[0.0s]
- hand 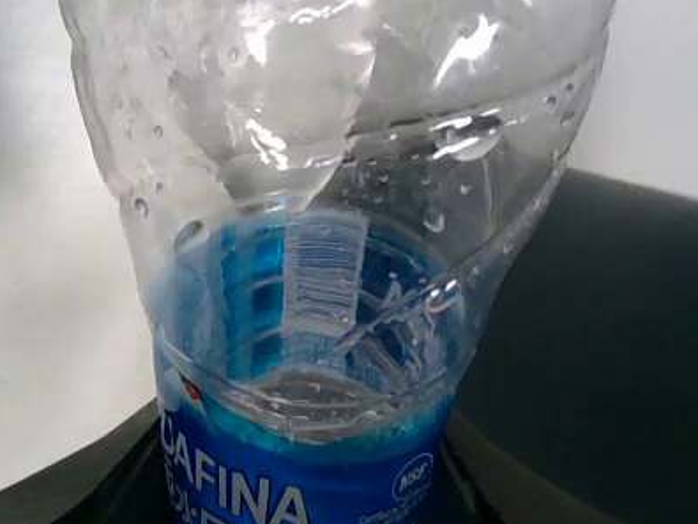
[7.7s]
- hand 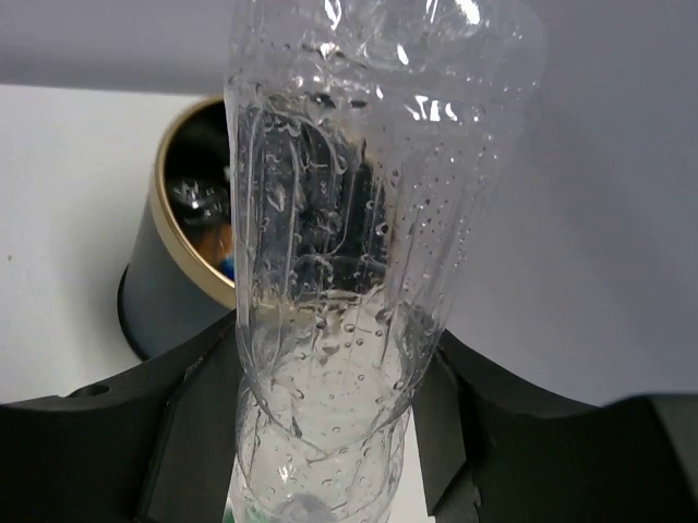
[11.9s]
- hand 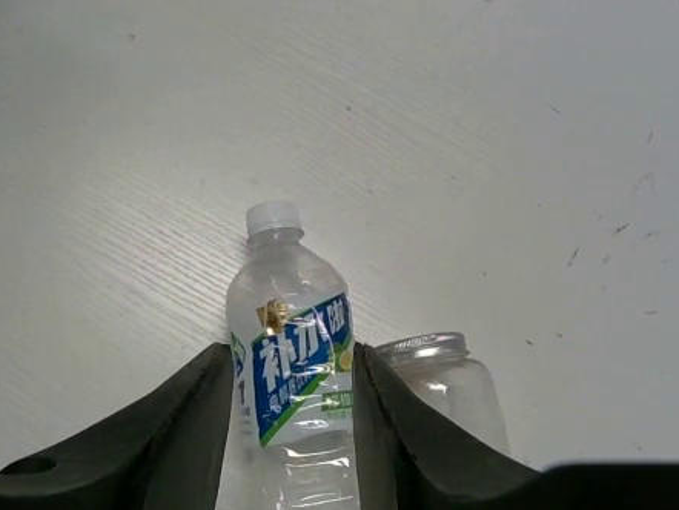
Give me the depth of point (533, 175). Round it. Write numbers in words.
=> Forty-two centimetres
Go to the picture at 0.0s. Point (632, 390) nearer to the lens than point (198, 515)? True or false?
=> False
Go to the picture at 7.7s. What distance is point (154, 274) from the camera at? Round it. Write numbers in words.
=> Thirty-six centimetres
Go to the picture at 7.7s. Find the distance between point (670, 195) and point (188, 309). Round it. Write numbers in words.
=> Forty-five centimetres
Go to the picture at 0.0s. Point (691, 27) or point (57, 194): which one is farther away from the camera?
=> Point (691, 27)
